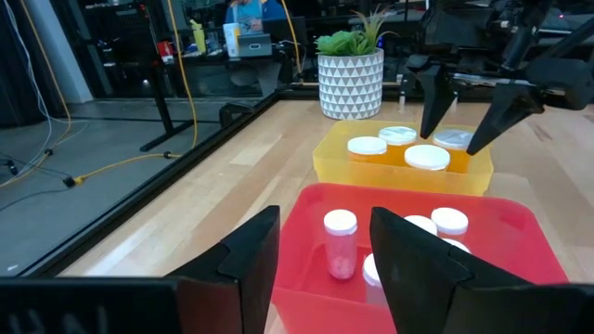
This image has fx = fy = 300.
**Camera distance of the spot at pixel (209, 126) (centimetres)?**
Approx. 295.8 centimetres.

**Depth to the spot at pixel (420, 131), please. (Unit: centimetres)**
Approx. 38.0 centimetres.

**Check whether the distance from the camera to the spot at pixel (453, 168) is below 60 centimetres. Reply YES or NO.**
YES.

